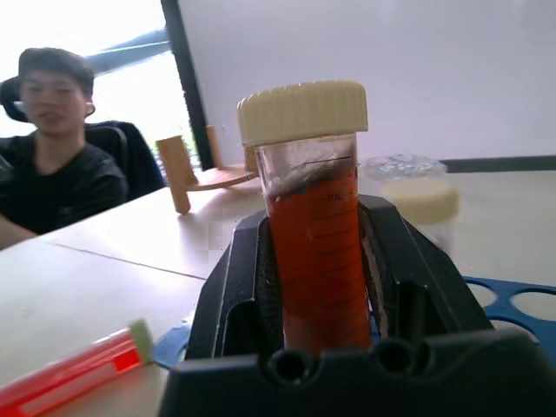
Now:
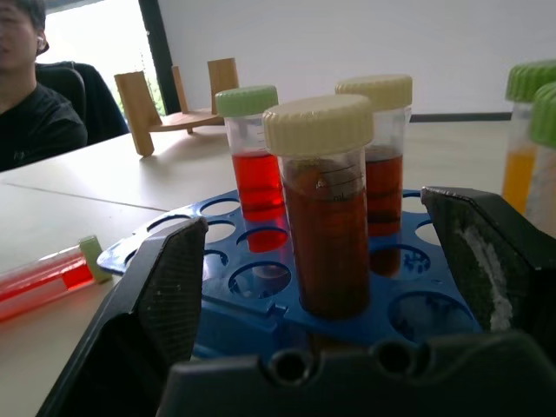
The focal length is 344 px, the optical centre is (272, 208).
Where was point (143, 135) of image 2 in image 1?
[181, 193]
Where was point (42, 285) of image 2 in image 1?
[95, 369]
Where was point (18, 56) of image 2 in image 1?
[69, 121]
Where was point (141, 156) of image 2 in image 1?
[179, 214]
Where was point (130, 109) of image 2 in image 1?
[169, 171]
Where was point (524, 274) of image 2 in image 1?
on the gripper
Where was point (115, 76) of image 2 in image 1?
[157, 142]
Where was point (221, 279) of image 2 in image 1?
hidden
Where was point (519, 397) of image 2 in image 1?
on the gripper
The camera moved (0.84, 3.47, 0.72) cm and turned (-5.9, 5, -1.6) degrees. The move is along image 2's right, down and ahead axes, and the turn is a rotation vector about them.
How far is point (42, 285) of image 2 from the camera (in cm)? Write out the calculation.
In image 1: (95, 369)
Lens distortion: small
Corrected for the turn = (95, 369) rotated by (5.9, -5, 1.6) degrees = (60, 329)
Disparity in y = 329 - 285 = 44 px
Pixels from centre = 329 - 208 = 121 px
Depth = (focal length · move down - pixels from centre · move ahead) / disparity = (344 · 3.47 - 121 · 0.72) / 44 = (1193.68 - 87.12) / 44 = 1106.56 / 44 = 25.1 cm
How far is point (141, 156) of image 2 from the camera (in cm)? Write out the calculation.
In image 1: (179, 214)
Lens distortion: small
Corrected for the turn = (179, 214) rotated by (5.9, -5, 1.6) degrees = (146, 175)
Disparity in y = 175 - 156 = 19 px
Pixels from centre = 175 - 208 = -33 px
Depth = (focal length · move down - pixels from centre · move ahead) / disparity = (344 · 3.47 - (-33) · 0.72) / 19 = (1193.68 - (-23.76)) / 19 = 1217.44 / 19 = 64.1 cm
